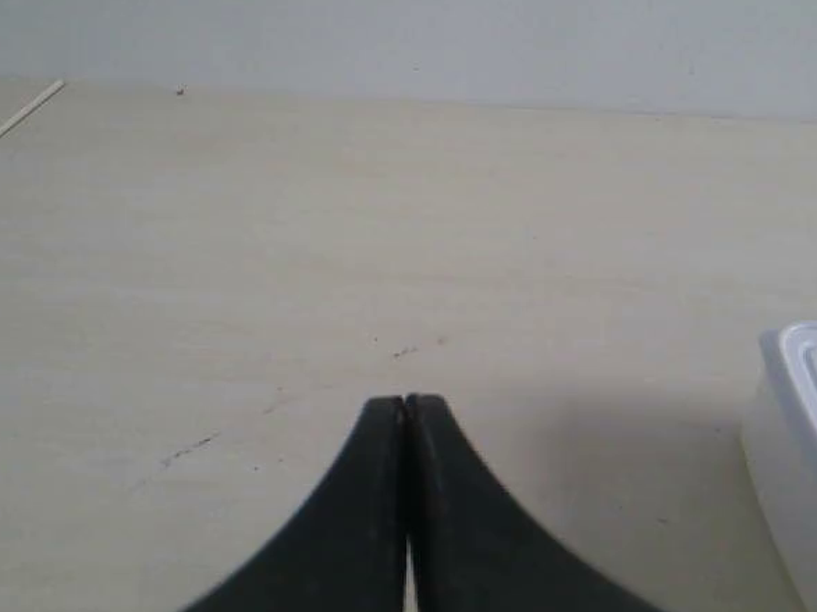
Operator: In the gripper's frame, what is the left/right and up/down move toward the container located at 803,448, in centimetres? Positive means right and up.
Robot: [15.2, -8.5]
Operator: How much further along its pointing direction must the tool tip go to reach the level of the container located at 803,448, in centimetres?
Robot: 12.0
